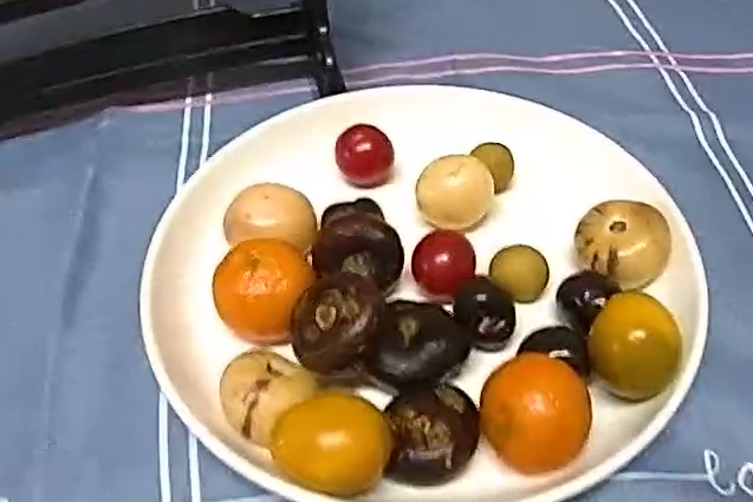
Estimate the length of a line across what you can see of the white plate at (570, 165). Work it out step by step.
Physical span ≈ 25.1 cm
Edges: (141, 307), (707, 307)
Span in the image = 707 - 141 = 566 px
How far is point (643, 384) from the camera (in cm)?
27.6
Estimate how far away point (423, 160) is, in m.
0.39
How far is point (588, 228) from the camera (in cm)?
33.0
